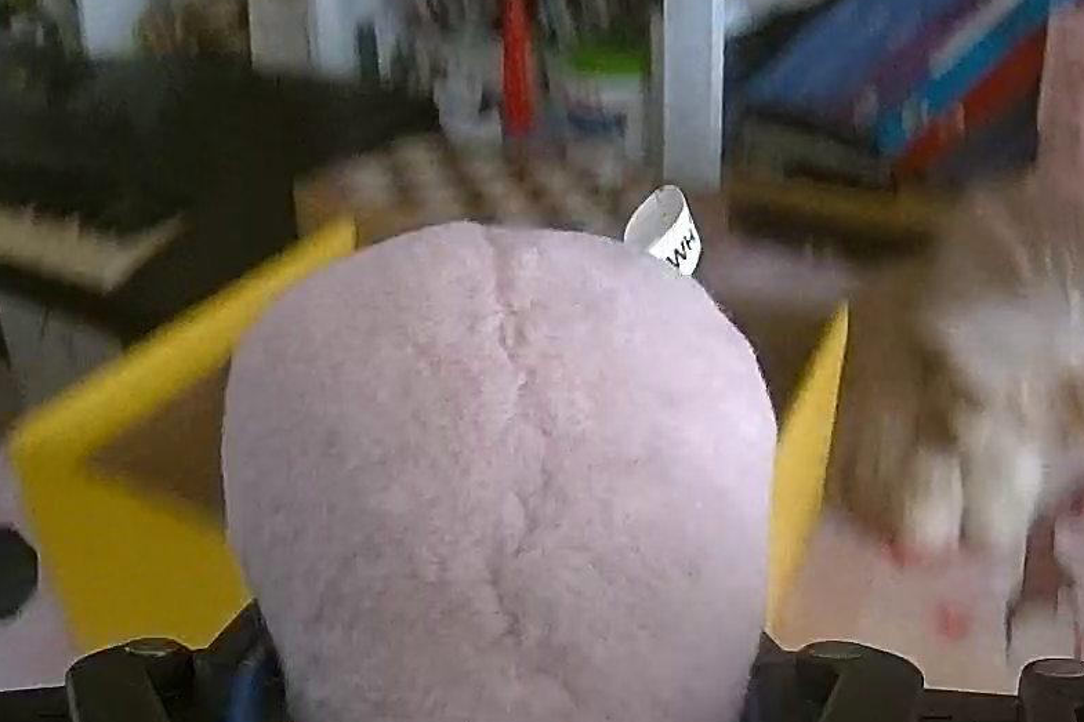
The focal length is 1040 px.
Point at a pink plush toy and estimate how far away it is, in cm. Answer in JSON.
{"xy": [500, 452], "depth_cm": 9.9}
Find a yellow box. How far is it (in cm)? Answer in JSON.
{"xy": [163, 576], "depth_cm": 30.5}
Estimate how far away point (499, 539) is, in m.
0.10
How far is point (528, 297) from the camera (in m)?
0.11
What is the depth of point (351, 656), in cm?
9.5
